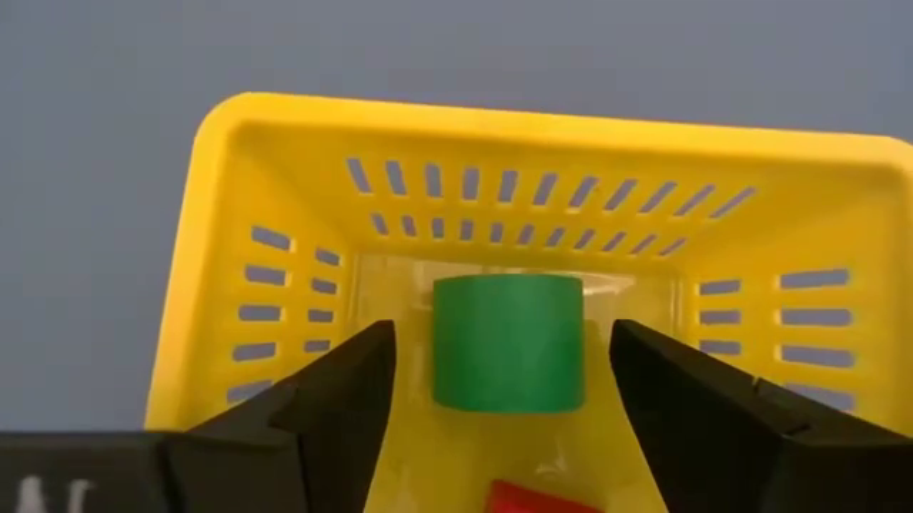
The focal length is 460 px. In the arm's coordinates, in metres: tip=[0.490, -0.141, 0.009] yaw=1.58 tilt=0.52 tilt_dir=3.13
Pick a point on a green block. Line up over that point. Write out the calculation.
Green block: pixel (508, 342)
Where the gripper would land: (501, 337)
Offset right in the image: about 0.000 m
Offset up in the image: about -0.001 m
Image right, in the arm's axes = (cos(yaw), sin(yaw)) = (cos(1.58), sin(1.58)) = (-0.009, 1.000)
Image up, in the arm's axes = (-sin(yaw), cos(yaw)) = (-1.000, -0.009)
Move = offset right * image right + offset up * image up = 0.000 * (-0.009, 1.000) + (-0.001) * (-1.000, -0.009) = (0.001, 0.000) m
Target = tip + move = (0.490, -0.141) + (0.001, 0.000) = (0.491, -0.141) m
Distance to move = sqrt(0.001^2 + 0.000^2) = 0.001 m
Lined up before moving (within 0.02 m)? 0.001 < 0.02, so yes
